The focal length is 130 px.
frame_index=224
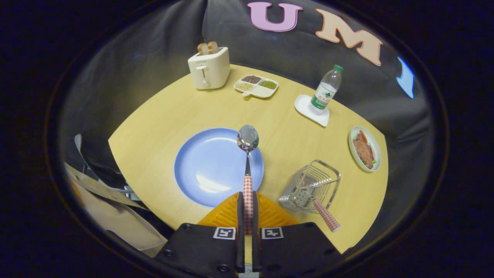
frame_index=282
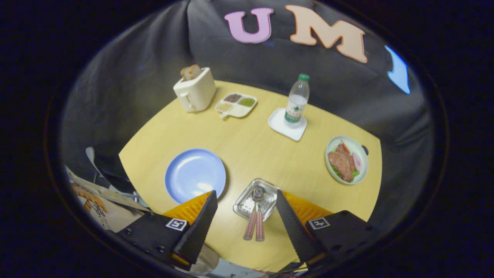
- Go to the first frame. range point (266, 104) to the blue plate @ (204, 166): 0.30m
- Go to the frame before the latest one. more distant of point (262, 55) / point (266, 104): point (262, 55)
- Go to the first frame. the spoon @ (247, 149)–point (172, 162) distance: 0.23m
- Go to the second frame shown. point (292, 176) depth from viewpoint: 0.35m
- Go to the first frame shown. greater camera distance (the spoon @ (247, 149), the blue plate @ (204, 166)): the blue plate
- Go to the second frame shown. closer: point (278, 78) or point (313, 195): point (313, 195)
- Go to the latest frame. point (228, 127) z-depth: 0.47m
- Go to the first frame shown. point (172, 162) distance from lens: 0.30m
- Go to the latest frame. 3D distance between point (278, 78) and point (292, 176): 0.53m
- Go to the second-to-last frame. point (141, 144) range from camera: 0.32m
